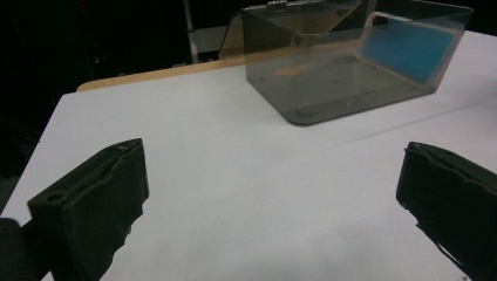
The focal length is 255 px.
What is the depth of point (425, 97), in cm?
32.2
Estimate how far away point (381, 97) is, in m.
0.296
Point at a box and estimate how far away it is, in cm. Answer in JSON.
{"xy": [353, 64], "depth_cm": 25.3}
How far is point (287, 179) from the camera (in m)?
0.217
